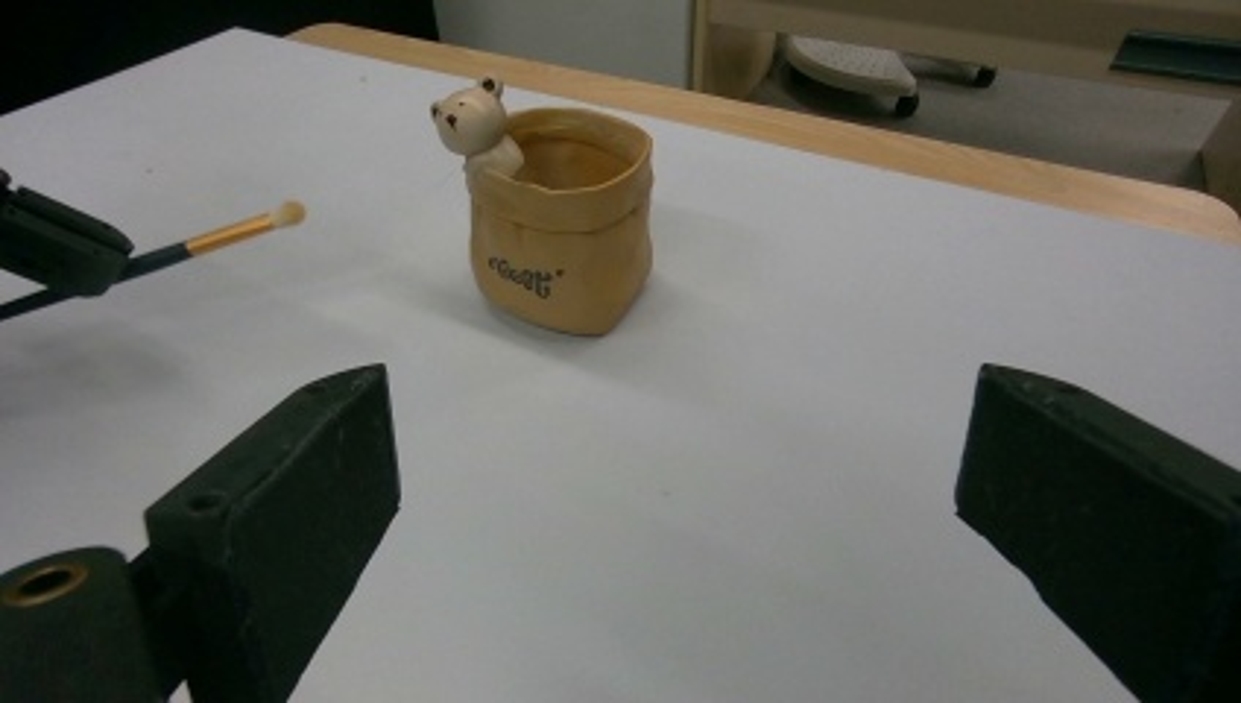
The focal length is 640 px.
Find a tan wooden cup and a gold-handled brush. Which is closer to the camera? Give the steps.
Tan wooden cup: at (563, 215), depth: about 24.2 cm
Gold-handled brush: at (285, 215), depth: about 27.9 cm
Compare the depths: 24.2 < 27.9
Answer: tan wooden cup
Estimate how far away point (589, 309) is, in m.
0.275
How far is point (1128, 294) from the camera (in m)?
0.302
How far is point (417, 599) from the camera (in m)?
0.206
